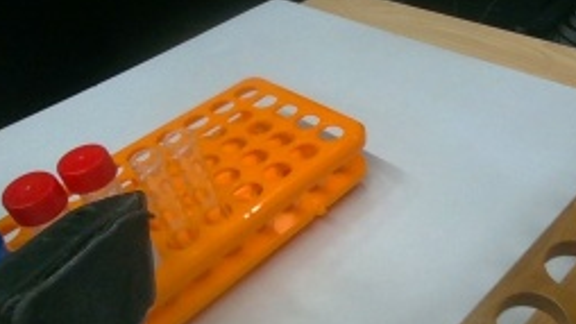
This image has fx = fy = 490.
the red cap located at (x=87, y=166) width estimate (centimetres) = 2.1
